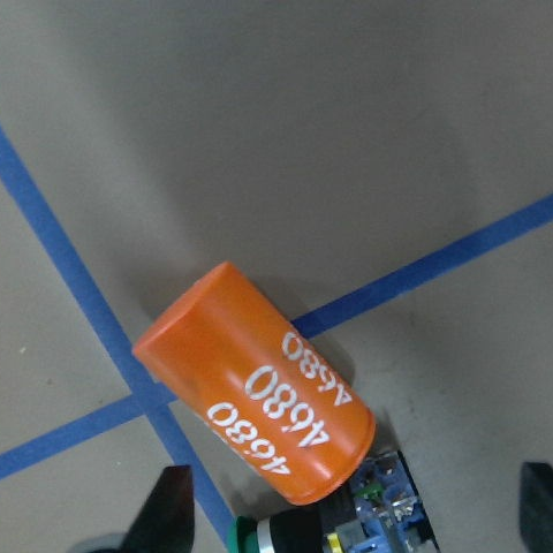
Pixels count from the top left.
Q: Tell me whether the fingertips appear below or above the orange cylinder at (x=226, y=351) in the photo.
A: In the photo, the fingertips are below the orange cylinder at (x=226, y=351).
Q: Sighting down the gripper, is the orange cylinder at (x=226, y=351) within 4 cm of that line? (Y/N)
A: N
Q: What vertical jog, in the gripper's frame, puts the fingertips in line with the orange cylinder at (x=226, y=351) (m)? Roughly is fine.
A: Move the gripper 0.03 m up.
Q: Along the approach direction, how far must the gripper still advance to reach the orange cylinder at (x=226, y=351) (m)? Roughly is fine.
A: Something like 0.01 m.
